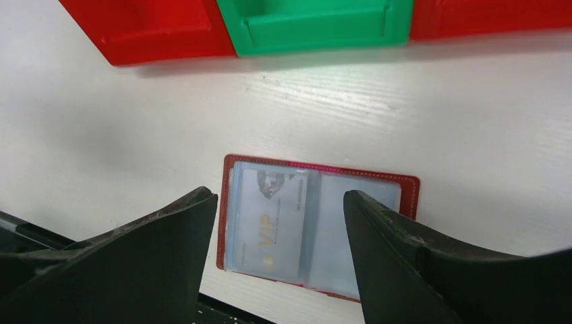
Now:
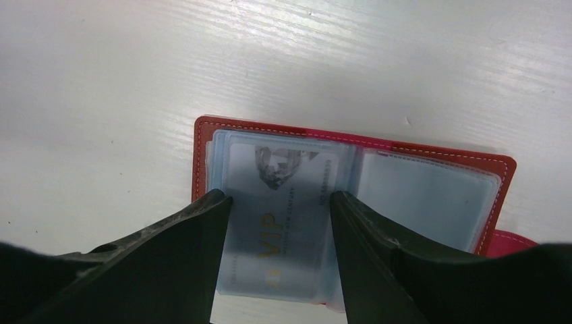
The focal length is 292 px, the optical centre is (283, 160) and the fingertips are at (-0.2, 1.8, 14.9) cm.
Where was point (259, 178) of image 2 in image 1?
[259, 191]
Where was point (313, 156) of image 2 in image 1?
[292, 177]
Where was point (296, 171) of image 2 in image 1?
[281, 186]
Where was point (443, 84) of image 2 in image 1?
[366, 133]
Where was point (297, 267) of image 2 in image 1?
[284, 254]
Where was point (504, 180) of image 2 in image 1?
[414, 191]
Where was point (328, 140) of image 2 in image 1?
[301, 168]
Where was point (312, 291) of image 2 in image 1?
[294, 273]
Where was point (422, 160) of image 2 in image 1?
[358, 178]
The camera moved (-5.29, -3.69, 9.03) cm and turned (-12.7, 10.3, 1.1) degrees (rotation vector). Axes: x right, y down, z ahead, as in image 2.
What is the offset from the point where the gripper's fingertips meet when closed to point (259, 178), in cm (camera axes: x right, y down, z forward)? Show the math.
Match in image 1: (259, 191)
Lens distortion: small
Corrected for the turn = (259, 191) rotated by (12.7, -10.3, -1.1) degrees = (204, 127)
Parallax in x = 204 - 259 = -55 px
Pixels from centre = 204 - 283 = -79 px
Depth = (focal length * move right - pixels from centre * move ahead) / parallax = (292 * (-5.29) - (-79) * 9.03) / (-55) = (-1544.68 - (-713.37)) / (-55) = -831.31 / (-55) = 15.1 cm
Right of the camera = (x - centre x) * depth / focal length = (259 - 283) * 15.1 / 292 = -1.2 cm
Down from the camera = (y - centre y) * depth / focal length = (178 - 160) * 15.1 / 292 = 0.9 cm
From the fingertips = (right, down, depth) - fingertips = (-1.2, 0.9, 15.1) - (-0.2, 1.8, 14.9) = (-1.0, -0.9, 0.2) cm
Is that point where the fingertips would close? maybe
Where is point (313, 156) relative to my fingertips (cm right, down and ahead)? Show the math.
Match in image 1: (292, 177)
Lens distortion: small
Corrected for the turn = (292, 177) rotated by (12.7, -10.3, -1.1) degrees = (238, 112)
Parallax in x = 238 - 313 = -75 px
Pixels from centre = 238 - 283 = -45 px
Depth = (focal length * move right - pixels from centre * move ahead) / parallax = (292 * (-5.29) - (-45) * 9.03) / (-75) = (-1544.68 - (-406.35)) / (-75) = -1138.33 / (-75) = 15.2 cm
Right of the camera = (x - centre x) * depth / focal length = (313 - 283) * 15.2 / 292 = 1.6 cm
Down from the camera = (y - centre y) * depth / focal length = (156 - 160) * 15.2 / 292 = -0.2 cm
From the fingertips = (right, down, depth) - fingertips = (1.6, -0.2, 15.2) - (-0.2, 1.8, 14.9) = (1.8, -2.0, 0.3) cm
Is that point where the fingertips would close? no
